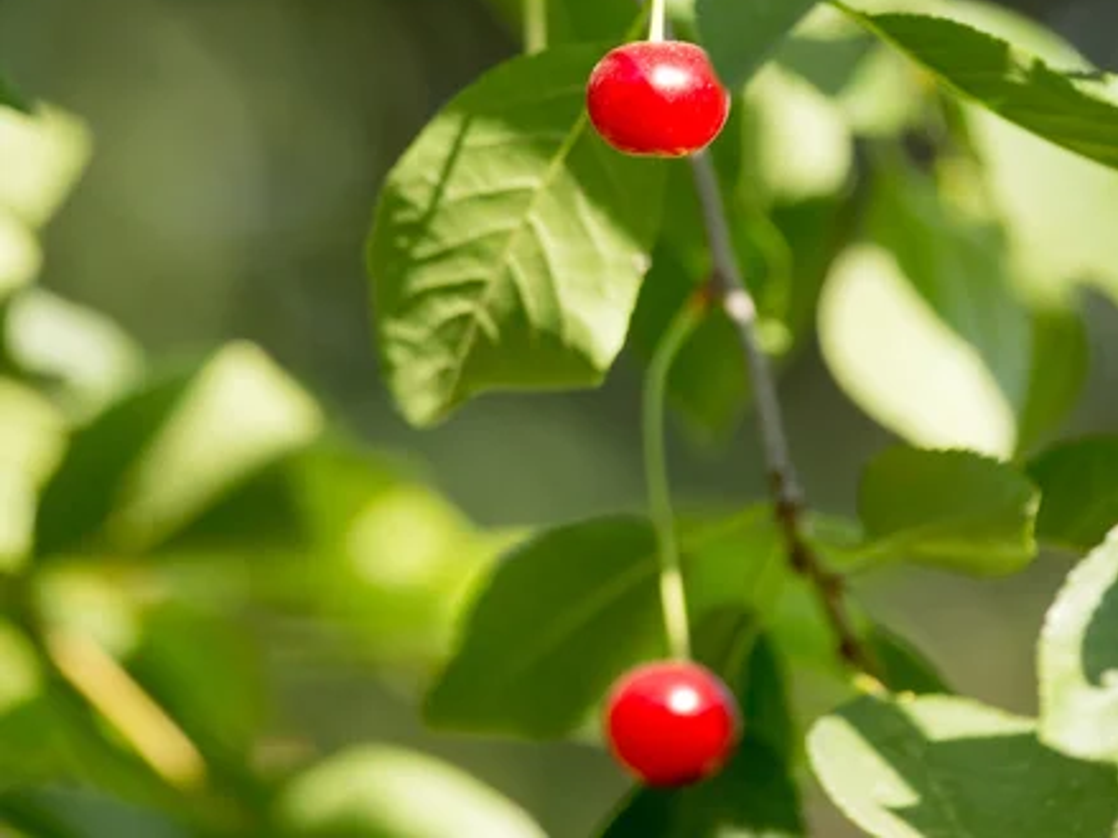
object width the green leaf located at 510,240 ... 0.032 m.
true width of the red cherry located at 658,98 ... 0.015 m.
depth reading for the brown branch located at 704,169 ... 0.407 m.
